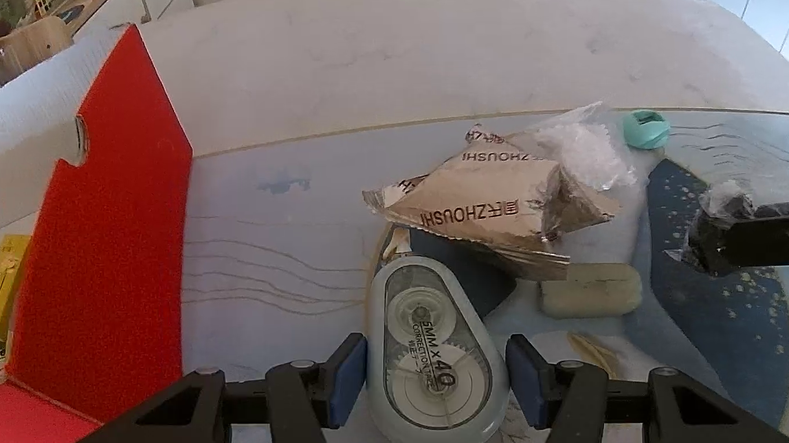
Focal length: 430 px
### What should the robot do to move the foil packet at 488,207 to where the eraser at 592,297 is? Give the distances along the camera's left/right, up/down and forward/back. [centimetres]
Right 5.1 cm, then down 4.1 cm, then forward 1.0 cm.

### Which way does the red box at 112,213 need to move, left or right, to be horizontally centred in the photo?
Right.

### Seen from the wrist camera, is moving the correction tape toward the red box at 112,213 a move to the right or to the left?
Left.

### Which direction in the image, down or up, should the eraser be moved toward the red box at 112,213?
Up.

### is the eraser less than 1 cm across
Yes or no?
No.

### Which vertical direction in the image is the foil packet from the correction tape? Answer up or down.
Up.

